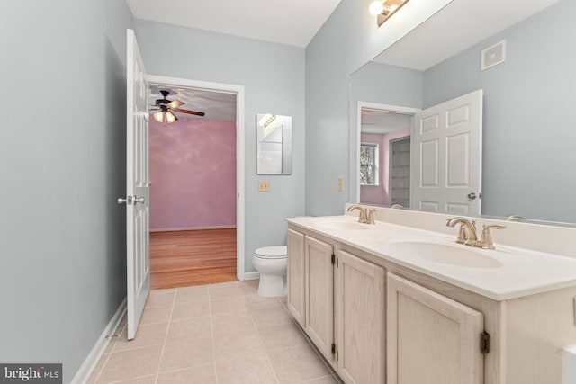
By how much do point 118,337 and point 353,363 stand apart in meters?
1.56

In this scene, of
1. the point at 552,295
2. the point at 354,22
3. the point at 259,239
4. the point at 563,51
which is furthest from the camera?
the point at 259,239

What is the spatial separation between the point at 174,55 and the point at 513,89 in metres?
2.71

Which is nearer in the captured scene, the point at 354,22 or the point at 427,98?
the point at 427,98

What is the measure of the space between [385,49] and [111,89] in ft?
6.32

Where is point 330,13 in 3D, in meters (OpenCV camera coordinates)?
(0.40, -1.66, 2.42)

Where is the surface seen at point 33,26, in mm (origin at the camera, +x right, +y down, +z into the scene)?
(-974, -634, 1002)

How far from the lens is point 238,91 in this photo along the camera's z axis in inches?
109

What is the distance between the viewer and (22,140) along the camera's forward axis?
3.08 ft

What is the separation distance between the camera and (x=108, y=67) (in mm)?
1792

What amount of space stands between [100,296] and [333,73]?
8.19ft

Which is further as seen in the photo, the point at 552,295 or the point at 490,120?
the point at 490,120

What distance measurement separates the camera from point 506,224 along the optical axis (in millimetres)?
1044

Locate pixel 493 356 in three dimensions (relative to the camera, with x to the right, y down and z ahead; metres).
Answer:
(0.48, 0.39, 0.62)

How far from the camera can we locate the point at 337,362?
1278 mm

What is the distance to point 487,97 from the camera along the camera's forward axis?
1.13m

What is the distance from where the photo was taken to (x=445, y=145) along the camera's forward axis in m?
1.34

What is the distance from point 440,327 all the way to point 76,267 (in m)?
1.59

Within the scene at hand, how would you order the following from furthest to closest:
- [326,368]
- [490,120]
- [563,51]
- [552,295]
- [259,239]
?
[259,239], [326,368], [490,120], [563,51], [552,295]

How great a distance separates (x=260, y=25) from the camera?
2.59 m

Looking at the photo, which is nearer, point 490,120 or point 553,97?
point 553,97

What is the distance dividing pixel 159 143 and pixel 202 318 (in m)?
4.52

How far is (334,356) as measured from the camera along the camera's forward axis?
1.30m
